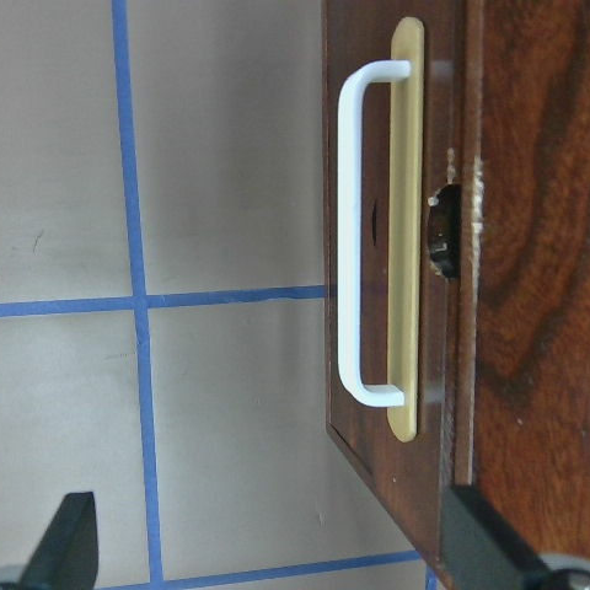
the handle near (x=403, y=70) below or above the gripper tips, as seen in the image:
Above
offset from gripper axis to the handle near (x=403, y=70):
Right by 7.1 centimeters, then up by 15.0 centimeters
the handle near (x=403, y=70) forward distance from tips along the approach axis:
12.3 centimeters
